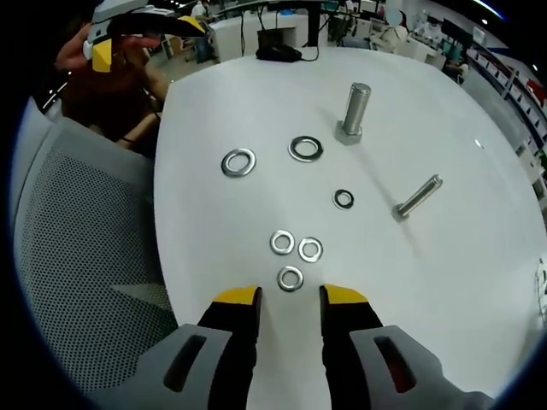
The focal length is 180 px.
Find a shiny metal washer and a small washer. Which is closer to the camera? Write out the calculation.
Shiny metal washer: pixel (228, 171), depth ≈ 17.2 cm
Small washer: pixel (289, 269), depth ≈ 13.0 cm
Comparison: 13.0 < 17.2
Answer: small washer
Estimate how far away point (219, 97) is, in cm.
24.2
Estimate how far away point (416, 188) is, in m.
0.15
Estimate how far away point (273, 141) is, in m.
0.19
